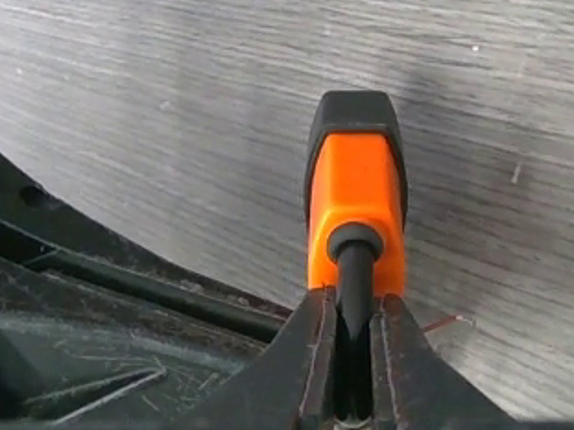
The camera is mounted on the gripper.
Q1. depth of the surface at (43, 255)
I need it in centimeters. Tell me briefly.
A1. From the viewpoint of this photo, the surface at (43, 255) is 17.0 cm away.

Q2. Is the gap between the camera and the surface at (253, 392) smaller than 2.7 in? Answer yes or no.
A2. No

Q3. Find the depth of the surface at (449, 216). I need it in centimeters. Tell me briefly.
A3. The surface at (449, 216) sits 18.2 cm from the camera.

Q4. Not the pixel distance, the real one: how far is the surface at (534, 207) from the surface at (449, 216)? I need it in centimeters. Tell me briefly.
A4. The real-world distance between the surface at (534, 207) and the surface at (449, 216) is approximately 2.4 cm.

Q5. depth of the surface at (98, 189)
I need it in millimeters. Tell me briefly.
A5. From where the picture was taken, the surface at (98, 189) is about 309 mm away.

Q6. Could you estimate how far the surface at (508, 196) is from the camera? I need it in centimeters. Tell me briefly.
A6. Measured from the camera, the surface at (508, 196) is 16.9 cm away.

